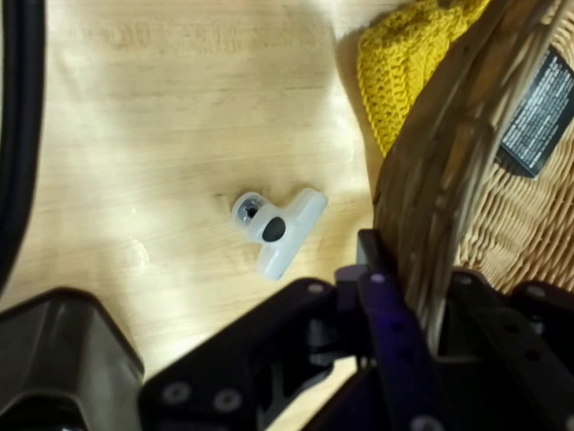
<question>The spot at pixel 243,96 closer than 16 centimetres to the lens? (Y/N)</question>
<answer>N</answer>
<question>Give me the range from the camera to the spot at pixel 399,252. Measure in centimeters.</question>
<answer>13.3</answer>
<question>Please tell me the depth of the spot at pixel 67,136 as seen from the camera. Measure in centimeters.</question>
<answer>31.4</answer>
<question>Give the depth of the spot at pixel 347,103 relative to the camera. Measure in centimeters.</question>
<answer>36.8</answer>
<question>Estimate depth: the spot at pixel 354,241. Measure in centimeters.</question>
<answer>41.9</answer>
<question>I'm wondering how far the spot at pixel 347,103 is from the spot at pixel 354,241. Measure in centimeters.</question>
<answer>13.1</answer>
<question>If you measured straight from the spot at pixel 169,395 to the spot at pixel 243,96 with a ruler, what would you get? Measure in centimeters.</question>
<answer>28.5</answer>
